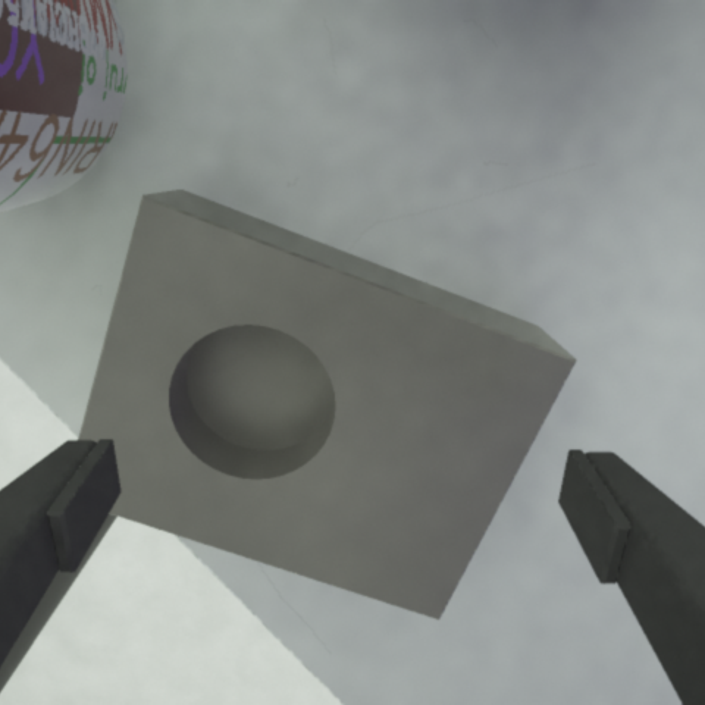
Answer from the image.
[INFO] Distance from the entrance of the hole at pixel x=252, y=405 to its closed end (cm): 1.3
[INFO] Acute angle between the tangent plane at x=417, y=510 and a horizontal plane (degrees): 0
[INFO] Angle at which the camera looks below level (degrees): 72
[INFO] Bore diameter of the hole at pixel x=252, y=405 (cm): 3.3
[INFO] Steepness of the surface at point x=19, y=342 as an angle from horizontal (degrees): 0
